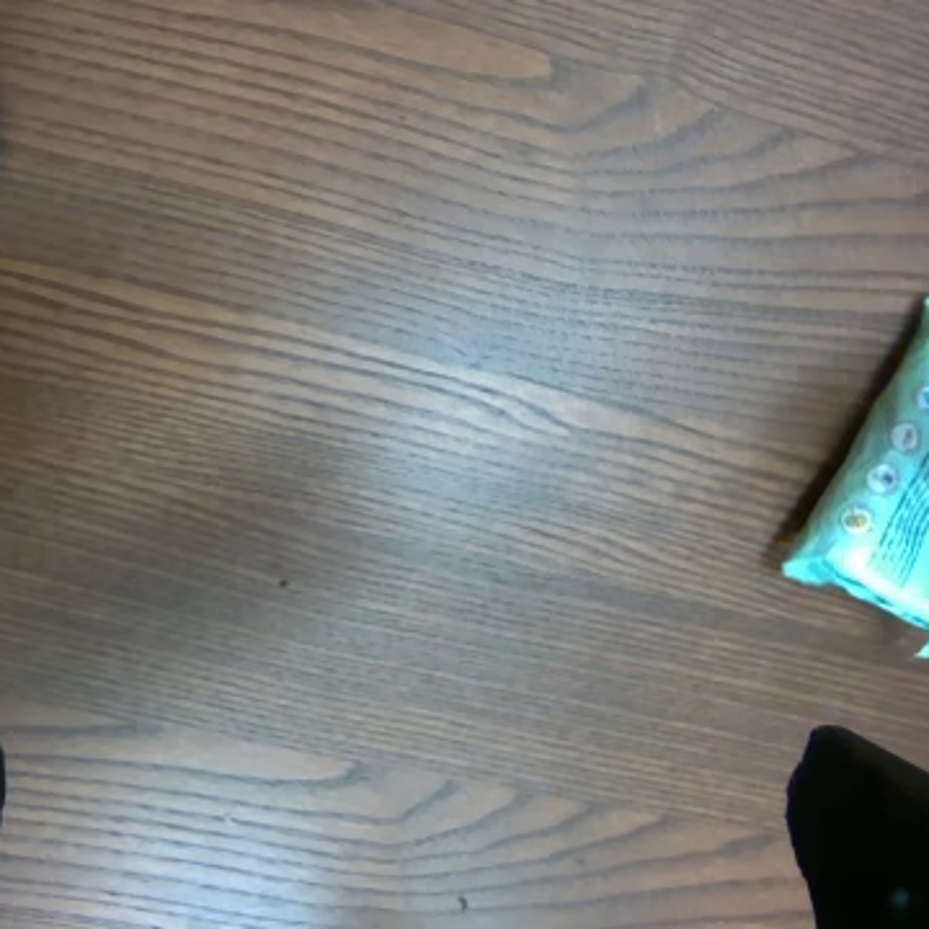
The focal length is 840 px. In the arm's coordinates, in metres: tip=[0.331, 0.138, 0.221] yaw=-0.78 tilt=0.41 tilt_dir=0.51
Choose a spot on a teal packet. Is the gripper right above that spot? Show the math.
Teal packet: at (896, 538)
Where the gripper would land: (315, 515)
Gap right in the picture ≈ 0.222 m
Gap up in the picture ≈ -0.007 m
Picture right, in the arm's axes = (cos(yaw), sin(yaw)) = (cos(-0.78), sin(-0.78)) = (0.711, -0.703)
Picture up, in the arm's axes = (-sin(yaw), cos(yaw)) = (0.703, 0.711)
Move = gap right · picture right + gap up · picture up = 0.222 · (0.711, -0.703) + (-0.007) · (0.703, 0.711) = (0.153, -0.161) m
New position = tip + move = (0.331, 0.138) + (0.153, -0.161) = (0.484, -0.023) m
Length of the move = √(0.153² + (-0.161)²) = 0.222 m
Lined up (within 0.02 m)? 0.222 ≥ 0.02, so no
